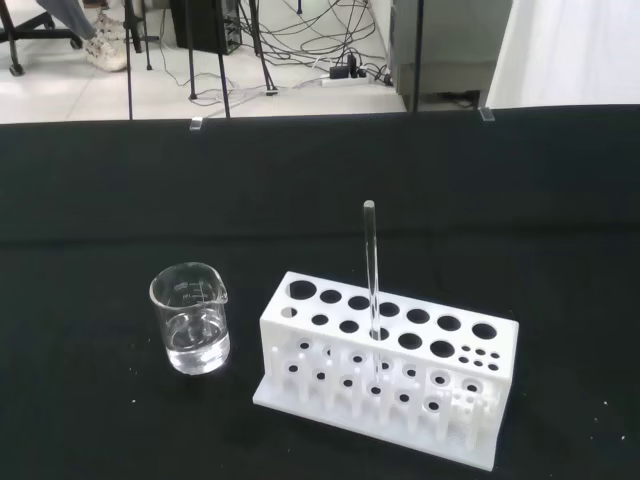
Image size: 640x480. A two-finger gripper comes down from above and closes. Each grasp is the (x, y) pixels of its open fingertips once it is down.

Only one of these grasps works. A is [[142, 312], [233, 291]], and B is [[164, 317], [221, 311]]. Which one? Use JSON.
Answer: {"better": "A", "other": "too_narrow"}

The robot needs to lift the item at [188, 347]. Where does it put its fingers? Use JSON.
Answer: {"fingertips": [[144, 315], [234, 294]]}

